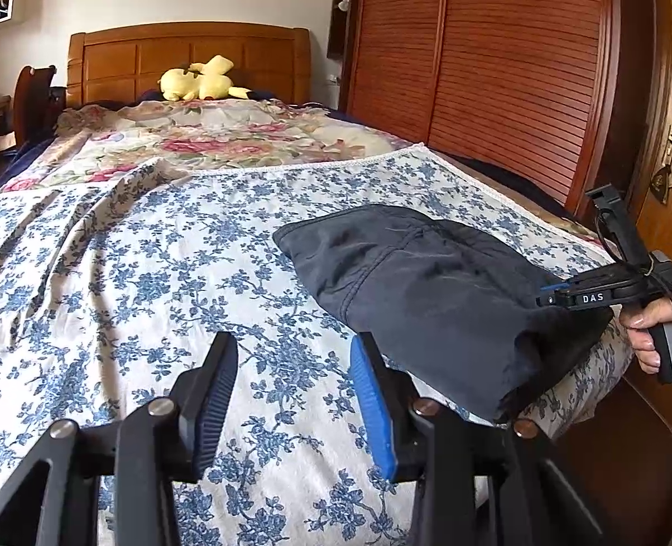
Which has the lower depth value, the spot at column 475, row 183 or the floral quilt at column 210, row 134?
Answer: spot at column 475, row 183
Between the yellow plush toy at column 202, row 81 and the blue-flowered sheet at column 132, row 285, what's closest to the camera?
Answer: blue-flowered sheet
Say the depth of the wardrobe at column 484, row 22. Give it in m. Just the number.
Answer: 0.874
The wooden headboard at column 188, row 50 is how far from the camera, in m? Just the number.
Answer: 1.482
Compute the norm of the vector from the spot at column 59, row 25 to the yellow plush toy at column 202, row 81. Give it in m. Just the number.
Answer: 1.017
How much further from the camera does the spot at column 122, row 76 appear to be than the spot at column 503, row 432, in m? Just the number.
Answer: 1.282
